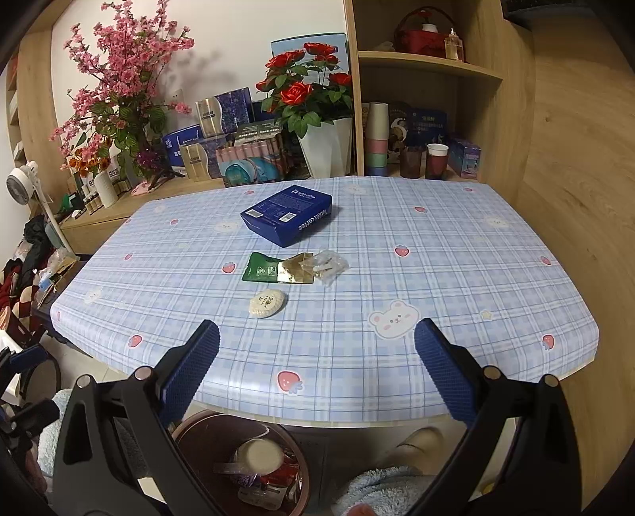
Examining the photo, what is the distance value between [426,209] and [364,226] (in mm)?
162

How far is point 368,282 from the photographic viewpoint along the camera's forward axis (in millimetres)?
353

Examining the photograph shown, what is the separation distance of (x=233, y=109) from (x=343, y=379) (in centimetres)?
89.9

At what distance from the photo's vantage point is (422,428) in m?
0.517

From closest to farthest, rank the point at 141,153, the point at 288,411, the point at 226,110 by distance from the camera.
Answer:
the point at 288,411 → the point at 226,110 → the point at 141,153

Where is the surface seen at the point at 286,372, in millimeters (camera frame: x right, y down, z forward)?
(-36, 134, 255)

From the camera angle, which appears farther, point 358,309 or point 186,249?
point 186,249

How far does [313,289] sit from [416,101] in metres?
0.845

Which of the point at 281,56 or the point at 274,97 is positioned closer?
the point at 281,56

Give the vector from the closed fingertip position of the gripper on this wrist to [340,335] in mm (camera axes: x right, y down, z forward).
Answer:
(27, 64, 159)

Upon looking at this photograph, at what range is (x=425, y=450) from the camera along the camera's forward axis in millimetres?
423

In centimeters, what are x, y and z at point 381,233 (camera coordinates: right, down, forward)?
(11.7, -4.0, 44.5)

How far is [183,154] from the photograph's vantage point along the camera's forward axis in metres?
0.841

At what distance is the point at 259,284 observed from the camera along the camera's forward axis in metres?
0.371

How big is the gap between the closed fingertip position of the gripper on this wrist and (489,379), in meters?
0.090

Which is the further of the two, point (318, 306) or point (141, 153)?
point (141, 153)

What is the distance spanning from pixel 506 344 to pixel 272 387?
0.300 metres

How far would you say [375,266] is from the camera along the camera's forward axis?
37.7cm

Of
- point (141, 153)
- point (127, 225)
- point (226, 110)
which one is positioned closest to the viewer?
point (127, 225)

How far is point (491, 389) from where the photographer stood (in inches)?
2.14

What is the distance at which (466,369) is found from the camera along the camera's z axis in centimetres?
6.8

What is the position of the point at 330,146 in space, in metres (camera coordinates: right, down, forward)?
(0.036, -0.301, 0.639)

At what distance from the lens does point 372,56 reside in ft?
1.433

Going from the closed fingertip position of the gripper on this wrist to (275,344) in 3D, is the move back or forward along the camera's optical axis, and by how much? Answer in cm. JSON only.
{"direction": "forward", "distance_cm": 15.7}

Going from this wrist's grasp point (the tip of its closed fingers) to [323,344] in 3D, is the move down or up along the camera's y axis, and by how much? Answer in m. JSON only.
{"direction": "down", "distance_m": 0.072}

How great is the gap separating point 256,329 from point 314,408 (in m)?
0.130

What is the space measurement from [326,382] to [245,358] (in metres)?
0.104
